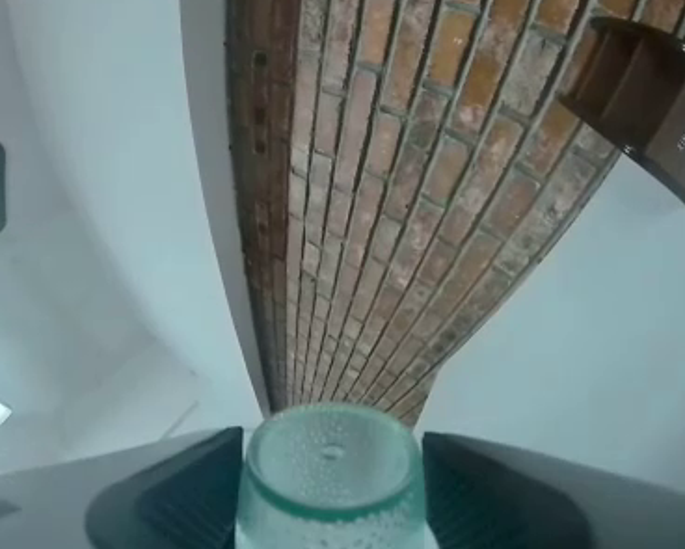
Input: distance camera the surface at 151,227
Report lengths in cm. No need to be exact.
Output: 89
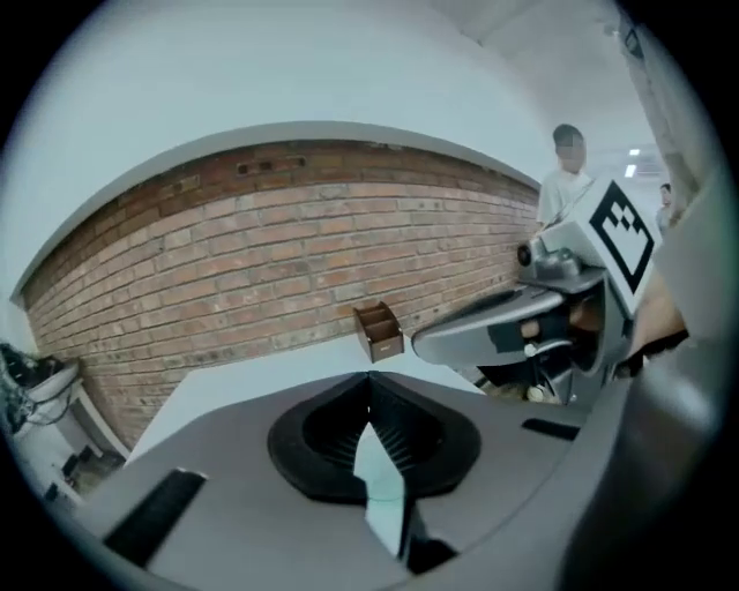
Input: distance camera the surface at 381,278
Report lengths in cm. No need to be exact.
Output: 64
